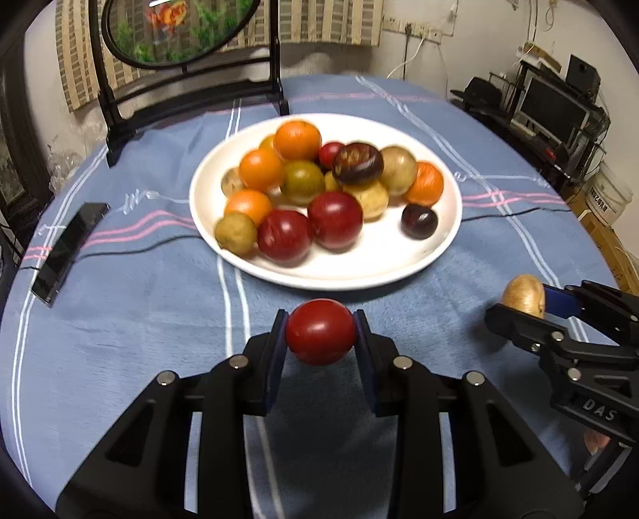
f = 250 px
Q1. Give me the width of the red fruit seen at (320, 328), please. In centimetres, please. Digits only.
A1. 3.0

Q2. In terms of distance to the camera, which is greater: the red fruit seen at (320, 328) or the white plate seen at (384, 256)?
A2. white plate

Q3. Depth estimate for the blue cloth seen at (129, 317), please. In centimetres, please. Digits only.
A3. 14.7

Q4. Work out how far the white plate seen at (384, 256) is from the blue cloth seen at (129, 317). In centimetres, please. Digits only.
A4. 21.1

